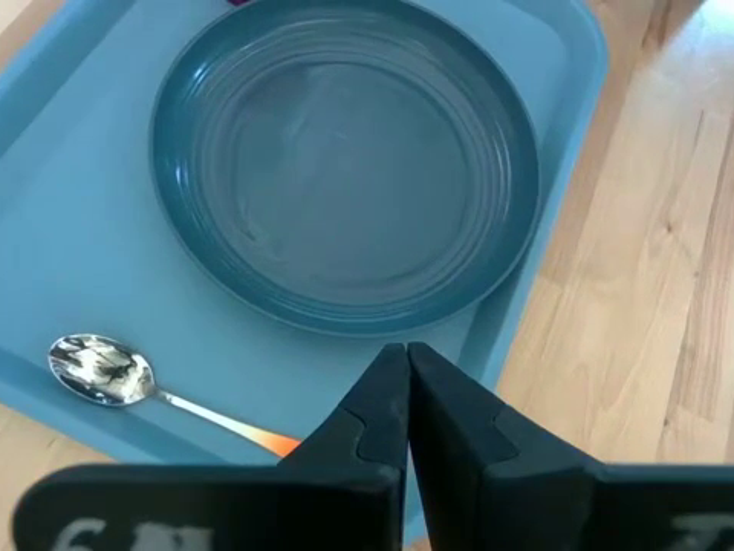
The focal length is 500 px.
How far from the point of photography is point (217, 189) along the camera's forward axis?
315 mm

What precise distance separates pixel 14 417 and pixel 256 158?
205 mm

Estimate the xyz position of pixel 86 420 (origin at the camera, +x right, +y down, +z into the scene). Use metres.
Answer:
(-0.145, 0.075, 0.249)

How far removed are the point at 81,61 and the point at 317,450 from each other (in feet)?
1.178

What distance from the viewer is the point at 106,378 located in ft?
0.853

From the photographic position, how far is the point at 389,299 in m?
0.313

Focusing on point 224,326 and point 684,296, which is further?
point 684,296

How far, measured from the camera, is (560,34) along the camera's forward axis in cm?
41.0

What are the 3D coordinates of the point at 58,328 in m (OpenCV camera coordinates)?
(-0.175, 0.030, 0.274)

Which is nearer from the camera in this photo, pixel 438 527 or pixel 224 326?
pixel 438 527

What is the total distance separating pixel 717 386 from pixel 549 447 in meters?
0.366

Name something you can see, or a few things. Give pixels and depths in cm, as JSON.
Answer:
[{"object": "spoon", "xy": [103, 369], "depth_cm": 26.1}]

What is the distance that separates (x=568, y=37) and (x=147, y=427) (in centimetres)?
42.0

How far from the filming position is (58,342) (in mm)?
261

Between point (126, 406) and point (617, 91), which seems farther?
point (617, 91)

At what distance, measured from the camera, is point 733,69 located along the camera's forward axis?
1.455ft

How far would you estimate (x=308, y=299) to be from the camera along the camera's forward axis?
0.301 metres

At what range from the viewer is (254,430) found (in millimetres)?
278
